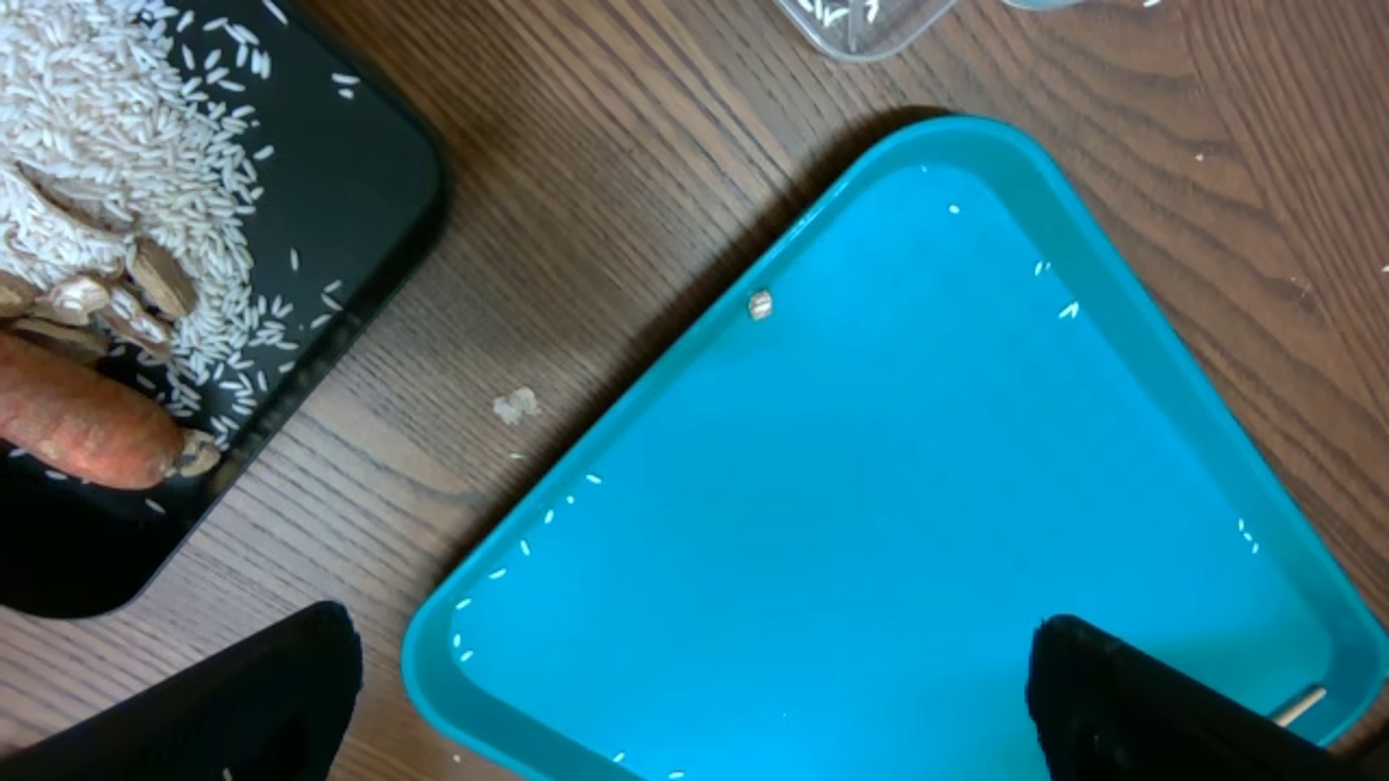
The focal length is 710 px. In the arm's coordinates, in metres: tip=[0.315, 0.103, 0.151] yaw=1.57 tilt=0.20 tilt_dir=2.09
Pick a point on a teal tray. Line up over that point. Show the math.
Teal tray: at (914, 465)
Spot straight below the gripper: (615, 330)
Gap right in the image ~ 0.116 m
Gap up in the image ~ -0.058 m
Image right, in the arm's axes = (cos(yaw), sin(yaw)) = (cos(1.57), sin(1.57)) = (0.001, 1.000)
Image up, in the arm's axes = (-sin(yaw), cos(yaw)) = (-1.000, 0.001)
Move = gap right * image right + gap up * image up = 0.116 * (0.001, 1.000) + (-0.058) * (-1.000, 0.001) = (0.058, 0.116) m
Goal = tip + move = (0.315, 0.103) + (0.058, 0.116) = (0.373, 0.219) m
Length of the move = sqrt(0.058**2 + 0.116**2) = 0.130 m
Already lined up (within 0.02 m)? 0.130 >= 0.02, so no
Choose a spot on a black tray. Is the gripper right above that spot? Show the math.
Black tray: at (350, 207)
Spot straight below the gripper: (615, 330)
Gap right in the image ~ -0.078 m
Gap up in the image ~ 0.042 m
Image right, in the arm's axes = (cos(yaw), sin(yaw)) = (cos(1.57), sin(1.57)) = (0.001, 1.000)
Image up, in the arm's axes = (-sin(yaw), cos(yaw)) = (-1.000, 0.001)
Move = gap right * image right + gap up * image up = -0.078 * (0.001, 1.000) + 0.042 * (-1.000, 0.001) = (-0.042, -0.078) m
Goal = tip + move = (0.315, 0.103) + (-0.042, -0.078) = (0.273, 0.025) m
Length of the move = sqrt((-0.042)**2 + (-0.078)**2) = 0.089 m
Lined up (within 0.02 m)? 0.089 >= 0.02, so no
